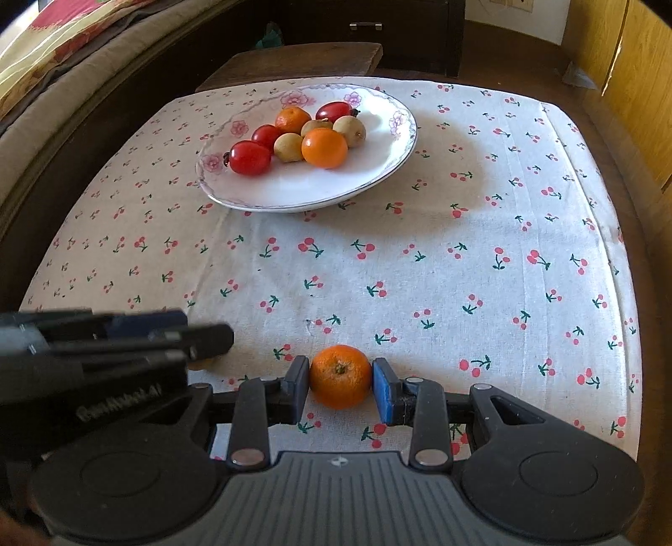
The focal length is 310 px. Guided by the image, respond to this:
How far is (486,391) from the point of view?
0.086 m

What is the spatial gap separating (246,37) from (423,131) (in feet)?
2.223

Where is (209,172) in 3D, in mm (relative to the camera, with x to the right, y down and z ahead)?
(-106, -98, 229)

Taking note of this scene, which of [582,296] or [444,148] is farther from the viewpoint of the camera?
[444,148]

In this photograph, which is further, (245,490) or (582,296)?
(582,296)

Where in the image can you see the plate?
(378, 168)

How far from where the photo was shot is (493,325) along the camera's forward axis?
0.171 meters

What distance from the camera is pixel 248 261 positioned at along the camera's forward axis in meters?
0.215

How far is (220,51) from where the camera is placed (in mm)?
518

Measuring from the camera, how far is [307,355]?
0.180m

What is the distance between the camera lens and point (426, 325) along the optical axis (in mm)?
178

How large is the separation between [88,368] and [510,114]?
0.391m

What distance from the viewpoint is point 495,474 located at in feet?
0.157

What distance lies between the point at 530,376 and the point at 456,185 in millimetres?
152

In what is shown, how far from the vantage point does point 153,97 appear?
400 mm

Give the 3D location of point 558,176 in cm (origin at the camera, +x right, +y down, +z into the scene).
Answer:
(19.6, -10.4, 21.5)

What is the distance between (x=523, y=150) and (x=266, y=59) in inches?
16.47

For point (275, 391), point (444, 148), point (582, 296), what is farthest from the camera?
point (444, 148)
